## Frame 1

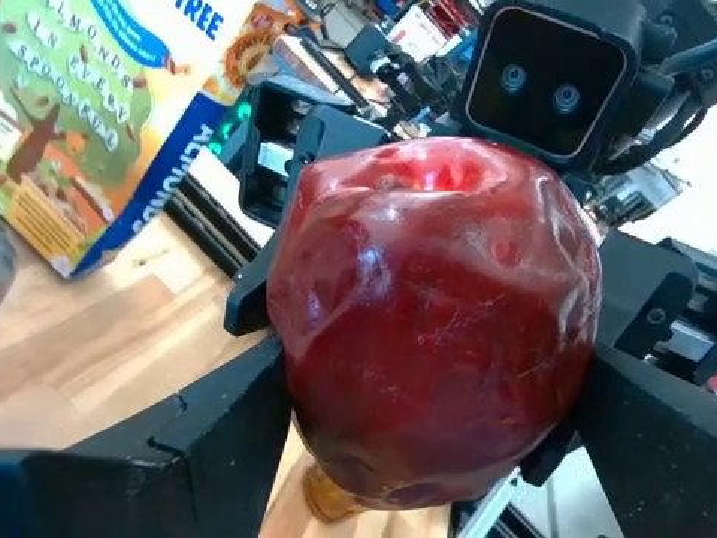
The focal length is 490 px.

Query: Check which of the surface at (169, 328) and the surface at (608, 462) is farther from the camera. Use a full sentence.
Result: Comparing how far the surface at (169, 328) and the surface at (608, 462) are from the camera, the farther is the surface at (169, 328).
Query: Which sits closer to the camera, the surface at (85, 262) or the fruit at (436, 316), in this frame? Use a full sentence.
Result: Of the surface at (85, 262) and the fruit at (436, 316), the shallower in depth is the fruit at (436, 316).
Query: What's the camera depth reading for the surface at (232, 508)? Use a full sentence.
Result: The distance from the camera to the surface at (232, 508) is 7.5cm.
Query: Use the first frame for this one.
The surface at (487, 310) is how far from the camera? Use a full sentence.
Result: Looking through the camera, the surface at (487, 310) is about 7.7cm away.
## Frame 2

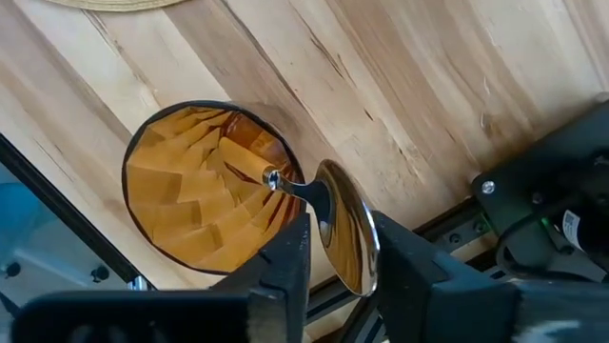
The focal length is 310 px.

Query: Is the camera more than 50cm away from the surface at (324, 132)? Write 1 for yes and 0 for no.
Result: 0
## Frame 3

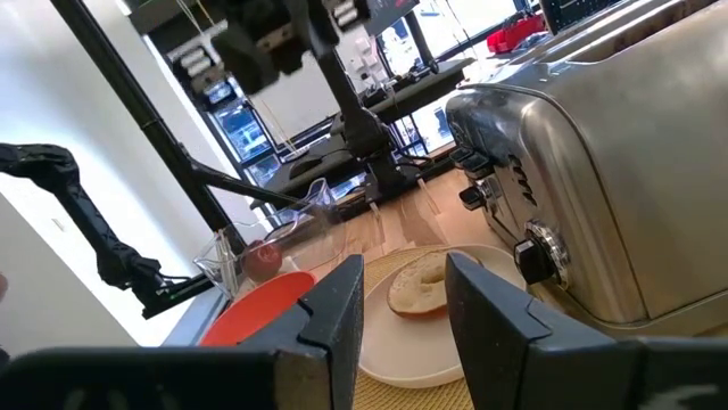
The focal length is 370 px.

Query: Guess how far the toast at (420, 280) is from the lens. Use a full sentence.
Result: Measured from the camera, the toast at (420, 280) is 40.8cm away.
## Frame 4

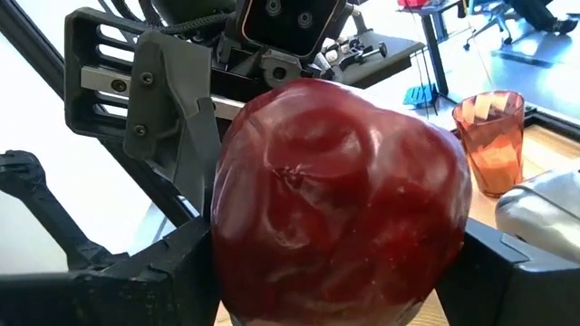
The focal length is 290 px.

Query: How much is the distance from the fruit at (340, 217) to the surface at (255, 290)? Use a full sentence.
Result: In the real scene, the fruit at (340, 217) and the surface at (255, 290) are separated by 2.8cm, point to point.
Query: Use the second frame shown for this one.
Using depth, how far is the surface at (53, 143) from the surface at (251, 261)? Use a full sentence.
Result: The surface at (251, 261) lies at a distance from the surface at (53, 143) of about 29.2cm.
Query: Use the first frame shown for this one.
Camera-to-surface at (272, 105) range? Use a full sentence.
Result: The surface at (272, 105) lies at roughly 16.9cm from the camera.
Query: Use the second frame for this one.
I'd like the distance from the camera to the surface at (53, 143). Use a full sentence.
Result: The camera sees the surface at (53, 143) at a depth of 26.6cm.
